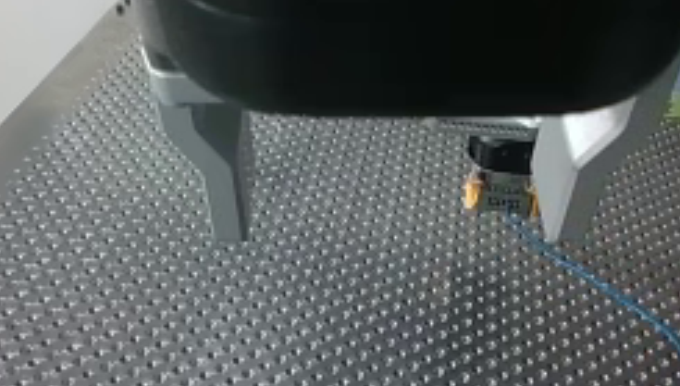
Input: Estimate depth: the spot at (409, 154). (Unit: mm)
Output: 890 millimetres
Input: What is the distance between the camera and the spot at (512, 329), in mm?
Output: 700 millimetres
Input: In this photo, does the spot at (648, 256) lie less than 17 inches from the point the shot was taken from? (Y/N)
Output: N
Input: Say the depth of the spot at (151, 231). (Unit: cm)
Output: 73.7 centimetres
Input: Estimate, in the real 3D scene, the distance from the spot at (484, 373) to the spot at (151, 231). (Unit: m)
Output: 0.307 metres
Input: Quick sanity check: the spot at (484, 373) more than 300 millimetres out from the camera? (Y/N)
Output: Y
